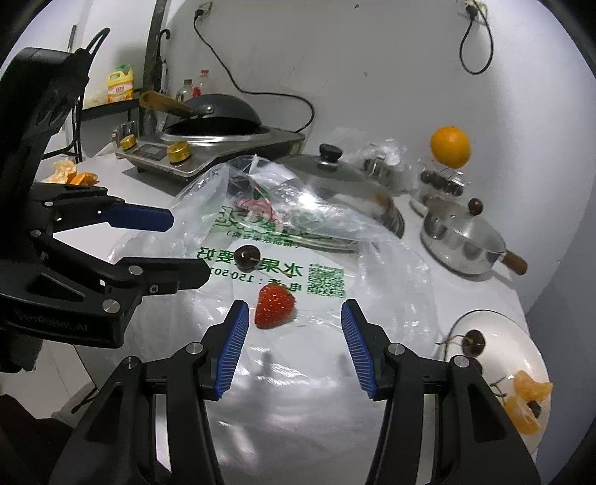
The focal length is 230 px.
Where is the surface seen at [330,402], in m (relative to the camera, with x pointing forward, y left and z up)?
(0.136, -0.026, -0.116)

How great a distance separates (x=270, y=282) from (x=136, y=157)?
1.249 feet

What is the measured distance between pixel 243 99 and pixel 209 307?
29.85 inches

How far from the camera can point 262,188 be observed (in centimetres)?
28.6

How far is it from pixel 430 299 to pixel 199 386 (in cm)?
19.5

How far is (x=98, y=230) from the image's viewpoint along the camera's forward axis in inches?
9.78

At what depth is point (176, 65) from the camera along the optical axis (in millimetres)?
734

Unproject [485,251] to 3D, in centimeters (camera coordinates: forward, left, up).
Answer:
(24.6, -27.4, -1.1)

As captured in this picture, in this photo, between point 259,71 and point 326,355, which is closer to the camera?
point 326,355

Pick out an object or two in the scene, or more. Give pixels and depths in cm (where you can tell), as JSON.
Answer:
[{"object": "strawberry", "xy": [274, 307], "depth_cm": 18.4}, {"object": "whole orange", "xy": [450, 146], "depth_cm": 35.0}, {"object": "white plate", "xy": [522, 336]}, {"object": "dark cherry", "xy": [247, 259], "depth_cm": 23.7}, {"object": "clear printed plastic bag", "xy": [282, 373]}]

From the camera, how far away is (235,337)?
3.65 inches

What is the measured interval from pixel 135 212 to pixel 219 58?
87.2cm

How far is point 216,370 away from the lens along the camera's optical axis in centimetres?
6.9

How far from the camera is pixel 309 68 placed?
1.784 feet

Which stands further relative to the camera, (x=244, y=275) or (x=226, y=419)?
(x=244, y=275)

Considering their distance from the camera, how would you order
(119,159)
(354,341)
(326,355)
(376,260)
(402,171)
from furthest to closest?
(119,159) → (402,171) → (376,260) → (326,355) → (354,341)

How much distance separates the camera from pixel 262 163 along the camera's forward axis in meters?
0.29

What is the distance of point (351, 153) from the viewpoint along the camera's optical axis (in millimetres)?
614
